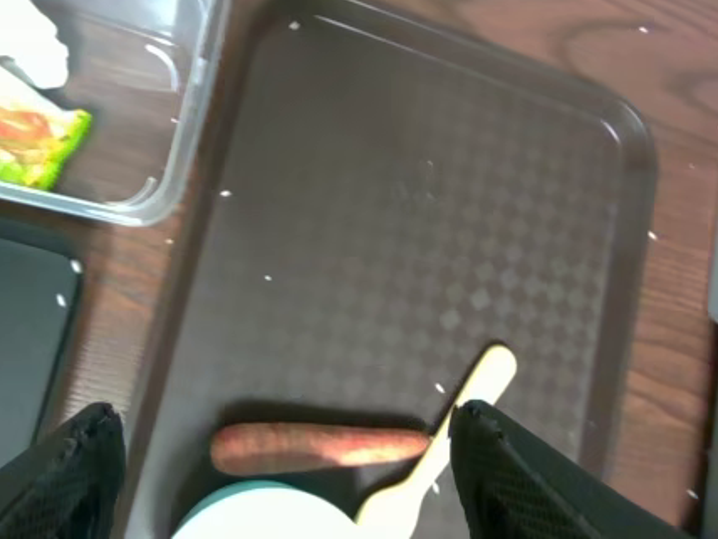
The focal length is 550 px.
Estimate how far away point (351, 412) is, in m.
0.33
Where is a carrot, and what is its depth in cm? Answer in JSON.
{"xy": [257, 449], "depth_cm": 29.6}
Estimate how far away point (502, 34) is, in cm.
37.8
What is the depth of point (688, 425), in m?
0.38
